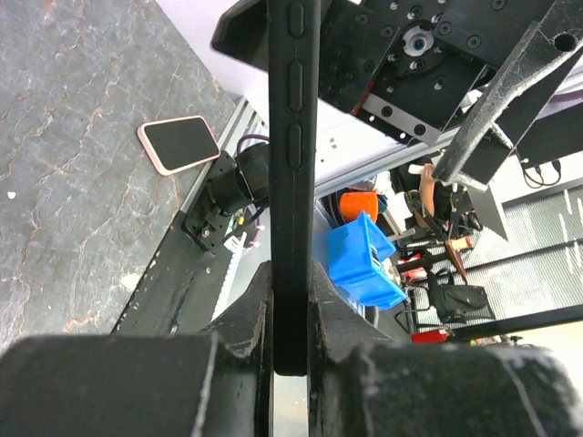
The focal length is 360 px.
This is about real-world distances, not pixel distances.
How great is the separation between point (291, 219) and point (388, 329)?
11.998ft

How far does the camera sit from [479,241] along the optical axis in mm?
3994

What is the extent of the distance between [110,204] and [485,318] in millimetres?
4117

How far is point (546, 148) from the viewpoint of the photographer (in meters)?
0.822

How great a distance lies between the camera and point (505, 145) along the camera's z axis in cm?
16.3

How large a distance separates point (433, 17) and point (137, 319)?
1.267 feet

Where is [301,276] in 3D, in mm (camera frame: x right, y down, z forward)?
(1, 16, 101)

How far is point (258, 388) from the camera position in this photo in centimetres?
5.2

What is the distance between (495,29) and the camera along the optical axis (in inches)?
6.37

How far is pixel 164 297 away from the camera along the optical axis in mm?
430

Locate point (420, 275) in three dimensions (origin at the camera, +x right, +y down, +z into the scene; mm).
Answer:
(1447, 652, 4173)

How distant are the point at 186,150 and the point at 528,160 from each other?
2.543ft

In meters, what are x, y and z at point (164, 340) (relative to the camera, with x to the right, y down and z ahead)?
(-0.013, 0.011, 0.034)

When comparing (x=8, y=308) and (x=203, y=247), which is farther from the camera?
(x=203, y=247)

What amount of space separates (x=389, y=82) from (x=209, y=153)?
0.445m

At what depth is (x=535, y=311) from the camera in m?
3.543

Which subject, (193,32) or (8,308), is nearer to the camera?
(8,308)

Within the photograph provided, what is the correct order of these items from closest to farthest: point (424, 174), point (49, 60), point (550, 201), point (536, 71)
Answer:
point (536, 71), point (49, 60), point (424, 174), point (550, 201)

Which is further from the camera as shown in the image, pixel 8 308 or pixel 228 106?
pixel 228 106

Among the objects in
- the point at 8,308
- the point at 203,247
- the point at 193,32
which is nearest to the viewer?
the point at 8,308

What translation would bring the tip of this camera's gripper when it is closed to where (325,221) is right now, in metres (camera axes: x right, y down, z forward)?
(0.076, -0.014, 0.772)

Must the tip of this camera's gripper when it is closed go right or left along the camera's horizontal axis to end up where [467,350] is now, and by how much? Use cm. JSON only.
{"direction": "right", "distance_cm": 1.8}

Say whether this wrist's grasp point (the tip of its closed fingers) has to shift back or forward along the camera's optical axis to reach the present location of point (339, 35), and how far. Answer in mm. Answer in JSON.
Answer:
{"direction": "forward", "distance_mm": 36}

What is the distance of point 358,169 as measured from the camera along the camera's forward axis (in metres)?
0.846

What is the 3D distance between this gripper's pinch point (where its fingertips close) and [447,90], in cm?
12.2

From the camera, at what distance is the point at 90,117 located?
42.8 cm

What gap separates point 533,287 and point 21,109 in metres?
4.293
